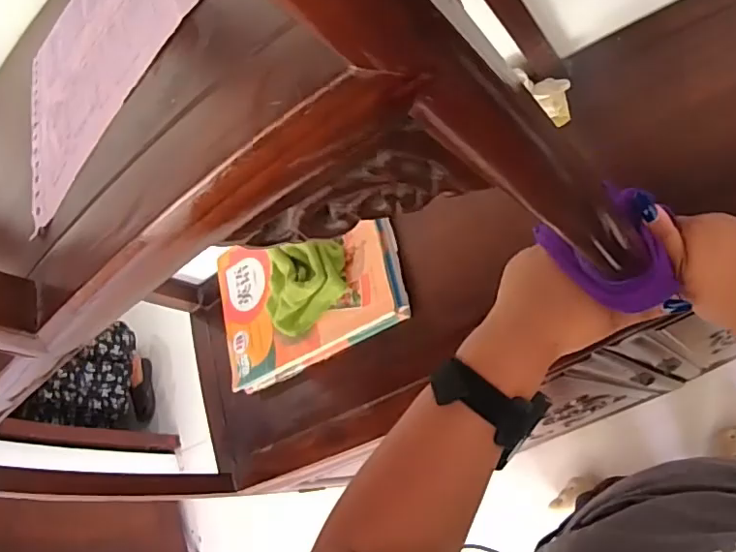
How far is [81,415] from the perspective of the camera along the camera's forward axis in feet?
6.75

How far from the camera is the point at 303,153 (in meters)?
0.17

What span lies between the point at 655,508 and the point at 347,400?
374mm

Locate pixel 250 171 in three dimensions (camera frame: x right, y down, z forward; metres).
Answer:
(-0.034, -0.029, 0.167)

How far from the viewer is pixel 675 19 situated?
51.8 cm

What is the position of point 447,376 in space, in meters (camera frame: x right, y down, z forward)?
(0.051, 0.066, 0.387)

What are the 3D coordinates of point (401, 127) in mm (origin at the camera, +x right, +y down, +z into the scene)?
(9, -44, 173)

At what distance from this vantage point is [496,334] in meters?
0.39

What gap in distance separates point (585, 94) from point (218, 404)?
0.61 m

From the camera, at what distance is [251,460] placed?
2.396ft

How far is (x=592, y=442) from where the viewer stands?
1.37 m

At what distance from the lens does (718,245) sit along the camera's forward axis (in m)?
0.34

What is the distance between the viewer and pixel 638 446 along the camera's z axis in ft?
4.13

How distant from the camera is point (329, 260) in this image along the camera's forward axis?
2.132ft
